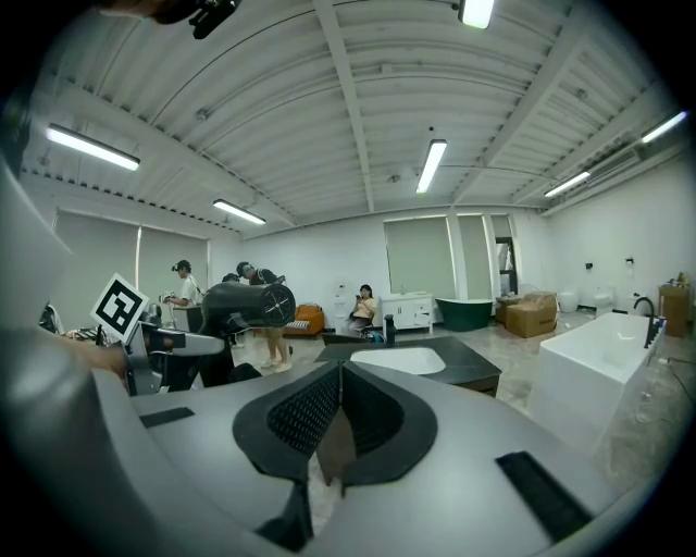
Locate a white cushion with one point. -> I can't find the white cushion in this picture.
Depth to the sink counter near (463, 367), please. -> 0.54m
